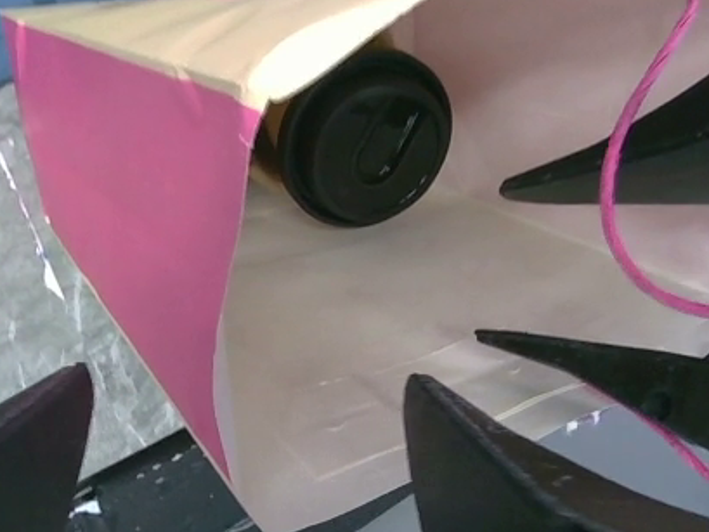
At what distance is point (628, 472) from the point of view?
628 millimetres

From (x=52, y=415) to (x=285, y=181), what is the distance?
0.733 feet

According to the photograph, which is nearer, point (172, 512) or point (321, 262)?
point (321, 262)

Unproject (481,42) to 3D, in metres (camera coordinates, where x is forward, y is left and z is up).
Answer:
(0.345, -0.060, 0.108)

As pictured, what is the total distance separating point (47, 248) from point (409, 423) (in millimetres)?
292

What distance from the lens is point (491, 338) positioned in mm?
234

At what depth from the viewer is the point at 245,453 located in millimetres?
199

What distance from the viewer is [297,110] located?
319 millimetres

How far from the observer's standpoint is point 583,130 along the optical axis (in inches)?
12.17

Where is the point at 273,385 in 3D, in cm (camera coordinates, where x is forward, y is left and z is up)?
(23.6, 2.9, -4.2)

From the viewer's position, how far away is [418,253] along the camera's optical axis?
329 mm

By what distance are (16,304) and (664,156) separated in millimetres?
320

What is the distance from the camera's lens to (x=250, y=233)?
35.5 cm

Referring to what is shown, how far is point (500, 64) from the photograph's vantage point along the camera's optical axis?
1.110 feet

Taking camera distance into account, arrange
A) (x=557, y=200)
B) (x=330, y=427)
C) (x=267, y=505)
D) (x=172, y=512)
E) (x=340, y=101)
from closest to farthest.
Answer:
(x=267, y=505), (x=330, y=427), (x=557, y=200), (x=340, y=101), (x=172, y=512)

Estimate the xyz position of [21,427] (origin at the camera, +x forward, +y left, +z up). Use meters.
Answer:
(0.103, 0.054, -0.026)

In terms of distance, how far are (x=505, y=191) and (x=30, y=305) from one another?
26.5cm

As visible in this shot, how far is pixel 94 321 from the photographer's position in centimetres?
38.1

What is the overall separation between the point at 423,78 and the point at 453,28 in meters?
0.04

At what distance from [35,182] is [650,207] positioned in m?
0.30

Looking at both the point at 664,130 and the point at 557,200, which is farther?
the point at 557,200

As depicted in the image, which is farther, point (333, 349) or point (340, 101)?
point (340, 101)

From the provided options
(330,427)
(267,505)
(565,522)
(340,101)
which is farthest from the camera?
(340,101)
